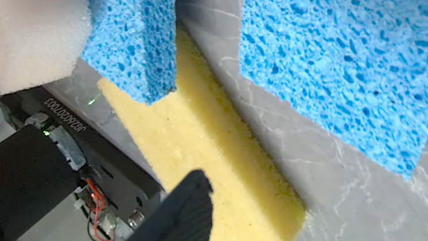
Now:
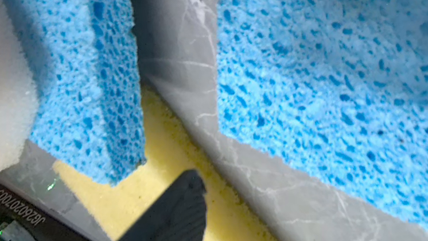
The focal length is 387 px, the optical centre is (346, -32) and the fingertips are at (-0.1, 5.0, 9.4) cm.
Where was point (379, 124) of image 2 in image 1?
[375, 85]
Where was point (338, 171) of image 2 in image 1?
[337, 121]
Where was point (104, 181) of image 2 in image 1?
[140, 100]
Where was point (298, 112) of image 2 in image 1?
[307, 66]
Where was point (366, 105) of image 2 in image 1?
[366, 68]
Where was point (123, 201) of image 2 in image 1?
[154, 121]
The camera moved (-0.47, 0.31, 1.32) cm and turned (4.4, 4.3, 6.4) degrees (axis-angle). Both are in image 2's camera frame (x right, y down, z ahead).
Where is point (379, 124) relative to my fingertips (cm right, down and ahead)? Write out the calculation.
Match in image 1: (375, 85)
Lens distortion: small
Corrected for the turn = (375, 85) rotated by (-4.4, -4.3, -6.4) degrees = (361, 115)
Disparity in x = 361 - 379 = -18 px
Pixels from centre = 361 - 346 = 15 px
Depth = (focal length * move right - pixels from centre * move ahead) / disparity = (387 * (-0.47) - 15 * 1.32) / (-18) = (-181.89 - 19.8) / (-18) = -201.69 / (-18) = 11.2 cm
Right of the camera ≈ 1.0 cm
Down from the camera ≈ 4.2 cm
Offset = (right, down, depth) - fingertips = (1.0, 4.2, 11.2) - (-0.1, 5.0, 9.4) = (1.1, -0.8, 1.8) cm
Is that point where the fingertips would close? no
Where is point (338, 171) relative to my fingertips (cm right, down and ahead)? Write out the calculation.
Match in image 1: (337, 121)
Lens distortion: small, but non-square pixels can throw off triangulation
Estimated depth ≈ 12.2 cm
Right of the camera ≈ -0.2 cm
Down from the camera ≈ 6.0 cm
Offset = (right, down, depth) - fingertips = (-0.2, 6.0, 12.2) - (-0.1, 5.0, 9.4) = (-0.1, 1.0, 2.8) cm
Is that point where the fingertips would close? no
